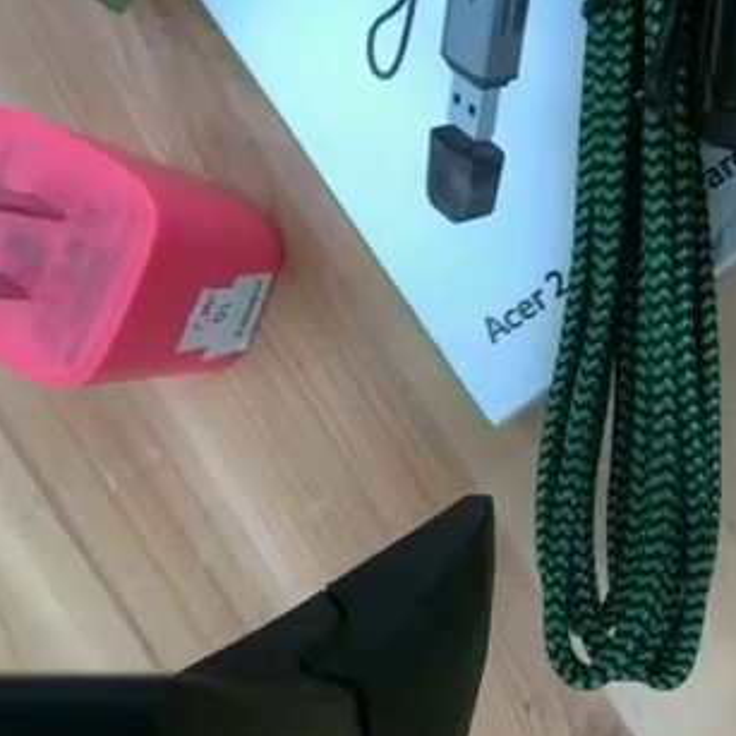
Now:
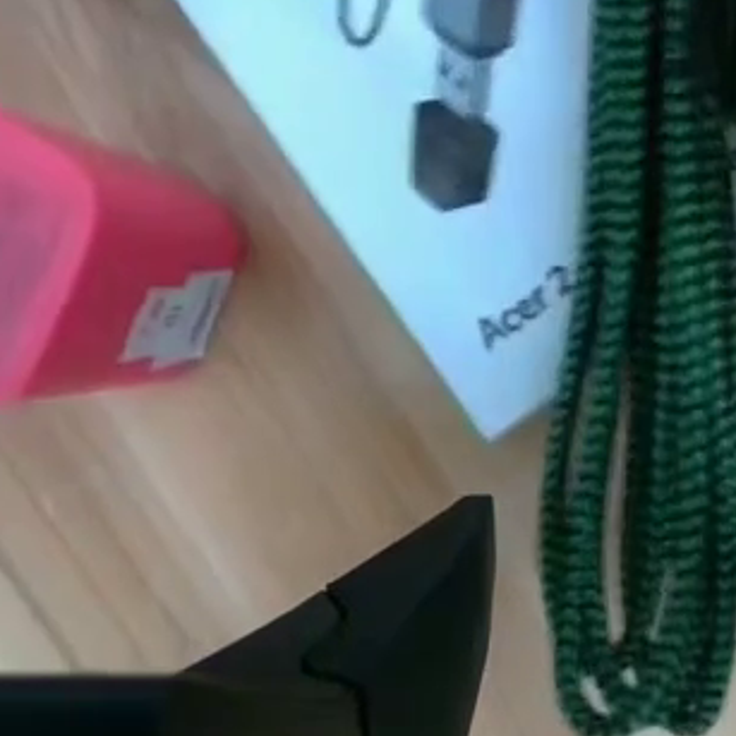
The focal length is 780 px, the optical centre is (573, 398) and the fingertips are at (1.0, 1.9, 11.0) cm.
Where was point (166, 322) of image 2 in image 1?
[216, 318]
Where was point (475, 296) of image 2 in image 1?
[483, 297]
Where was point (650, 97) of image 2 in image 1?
[632, 124]
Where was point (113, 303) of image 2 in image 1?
[171, 301]
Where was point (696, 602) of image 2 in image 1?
[665, 565]
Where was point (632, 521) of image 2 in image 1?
[617, 500]
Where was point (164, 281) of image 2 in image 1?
[214, 282]
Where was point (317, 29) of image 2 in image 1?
[349, 64]
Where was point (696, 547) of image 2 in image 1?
[671, 517]
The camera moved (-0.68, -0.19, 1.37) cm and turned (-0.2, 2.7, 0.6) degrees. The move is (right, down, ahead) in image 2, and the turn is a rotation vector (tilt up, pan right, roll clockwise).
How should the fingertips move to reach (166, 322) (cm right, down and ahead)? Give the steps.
In image 1: (216, 318)
Lens distortion: small
Without the rotation = (216, 318) rotated by (0.2, -2.7, -0.6) degrees = (170, 317)
Disparity in y = 317 - 322 = -5 px, too small to triangulate
Depth ≈ 11.4 cm
Right of the camera = (x - centre x) · depth / focal length = (166 - 573) · 11.4 / 780 = -5.9 cm
Down from the camera = (y - centre y) · depth / focal length = (322 - 398) · 11.4 / 780 = -1.1 cm
Offset = (right, down, depth) - fingertips = (-5.9, -1.1, 11.4) - (1.0, 1.9, 11.0) = (-6.9, -3.0, 0.4) cm
Between the fingers? no
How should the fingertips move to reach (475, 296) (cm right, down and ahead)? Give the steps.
In image 1: (483, 297)
Lens distortion: small
Without the rotation = (483, 297) rotated by (0.2, -2.7, -0.6) degrees = (444, 295)
Disparity in x = 444 - 475 = -31 px
Pixels from centre = 444 - 573 = -129 px
Depth = (focal length · move right - pixels from centre · move ahead) / disparity = (780 · (-0.68) - (-129) · 1.37) / (-31) = (-530.4 - (-176.73)) / (-31) = -353.67 / (-31) = 11.4 cm
Right of the camera = (x - centre x) · depth / focal length = (475 - 573) · 11.4 / 780 = -1.4 cm
Down from the camera = (y - centre y) · depth / focal length = (296 - 398) · 11.4 / 780 = -1.5 cm
Offset = (right, down, depth) - fingertips = (-1.4, -1.5, 11.4) - (1.0, 1.9, 11.0) = (-2.4, -3.4, 0.4) cm
Between the fingers? no
